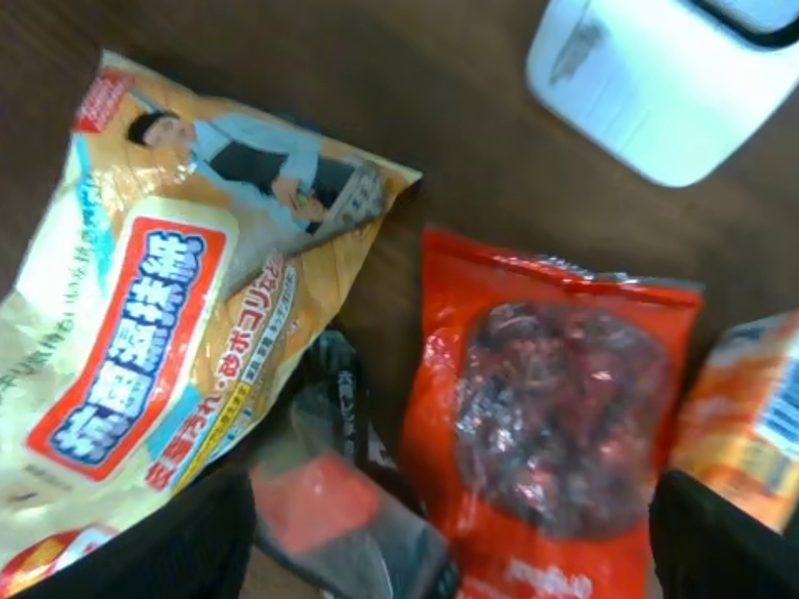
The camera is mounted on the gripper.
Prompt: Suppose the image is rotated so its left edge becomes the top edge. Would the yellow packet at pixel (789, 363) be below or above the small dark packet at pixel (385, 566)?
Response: below

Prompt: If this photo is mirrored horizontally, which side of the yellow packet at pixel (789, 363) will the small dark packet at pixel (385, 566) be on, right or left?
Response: right

